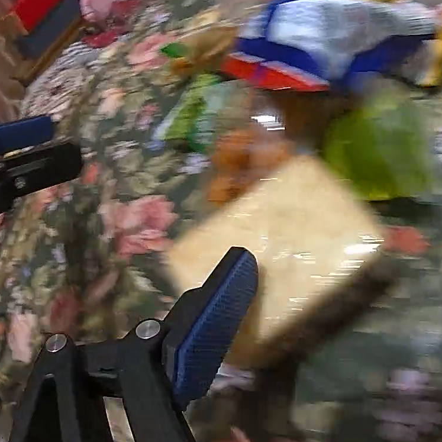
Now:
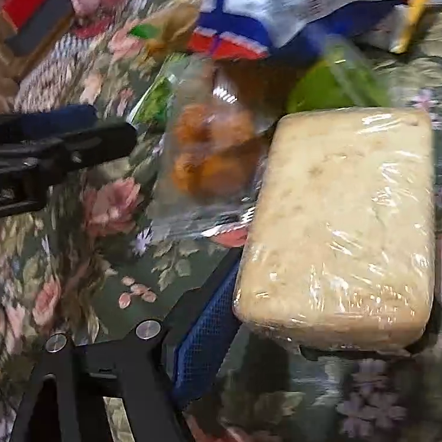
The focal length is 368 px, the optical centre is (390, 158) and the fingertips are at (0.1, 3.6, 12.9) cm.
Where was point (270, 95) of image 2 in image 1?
[310, 124]
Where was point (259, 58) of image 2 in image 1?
[310, 89]
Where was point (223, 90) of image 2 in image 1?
[272, 118]
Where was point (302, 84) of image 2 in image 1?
[340, 114]
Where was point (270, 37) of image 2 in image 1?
[319, 69]
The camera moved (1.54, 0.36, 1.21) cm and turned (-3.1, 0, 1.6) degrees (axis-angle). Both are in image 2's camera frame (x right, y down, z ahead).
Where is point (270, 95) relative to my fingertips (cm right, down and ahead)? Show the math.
In image 1: (310, 124)
Lens distortion: too large to triangulate
Depth ≈ 14.8 cm
Right of the camera ≈ -5.0 cm
Down from the camera ≈ -2.7 cm
From the fingertips = (right, down, depth) - fingertips = (-5.0, -2.7, 14.8) - (0.1, 3.6, 12.9) = (-5.1, -6.3, 1.9) cm
If I closed now, would that point be between the fingertips? no
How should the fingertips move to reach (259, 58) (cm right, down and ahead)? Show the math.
In image 1: (310, 89)
Lens distortion: too large to triangulate
Depth ≈ 11.6 cm
Right of the camera ≈ -4.4 cm
Down from the camera ≈ -3.4 cm
From the fingertips = (right, down, depth) - fingertips = (-4.4, -3.4, 11.6) - (0.1, 3.6, 12.9) = (-4.5, -7.0, -1.3) cm
If I closed now, would that point be between the fingertips? no
